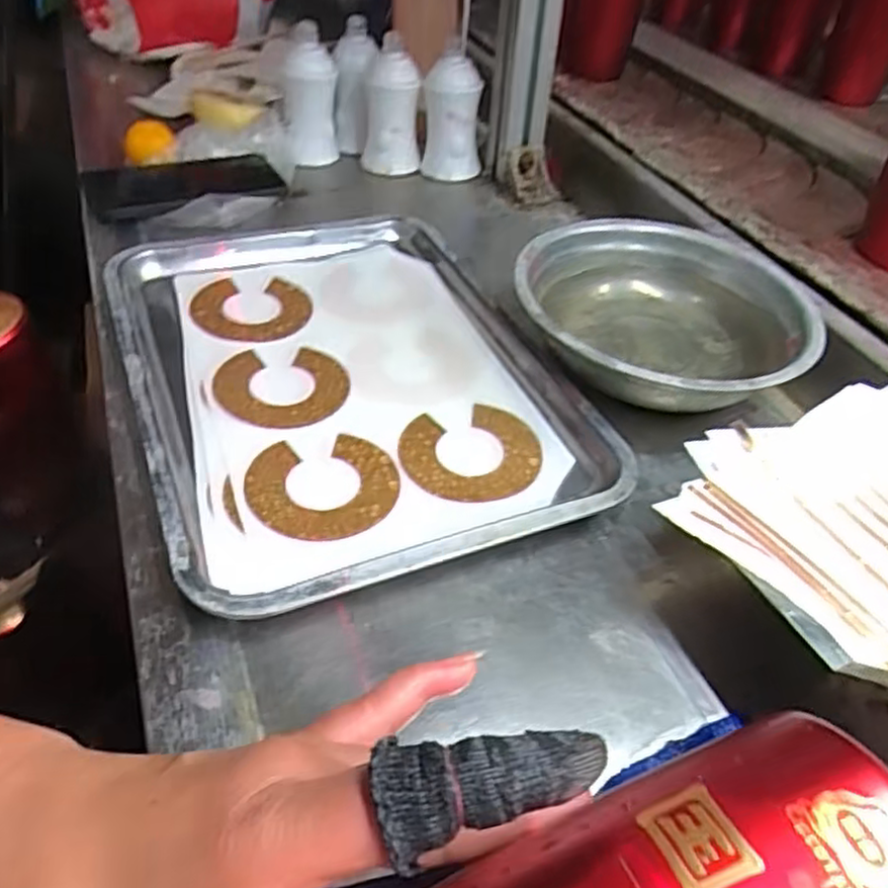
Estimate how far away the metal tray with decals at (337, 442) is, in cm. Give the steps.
Edge pixels: (168, 564), (632, 451)
Real span ≈ 31.0 cm
Span in pixels = √((632 − 168)² + (564 − 451)²) = 478 px
Focal length ≈ 730 px
Distance from the camera = focal length × real span / span in pixels = 730 × 31.0 / 478 = 47.3 cm
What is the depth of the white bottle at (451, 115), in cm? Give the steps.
Edge pixels: (454, 48), (450, 183)
Real span ≈ 13.1 cm
Span in pixels = √((454 − 450)² + (183 − 48)²) = 135 px
Distance from the camera = focal length × real span / span in pixels = 730 × 13.1 / 135 = 70.8 cm
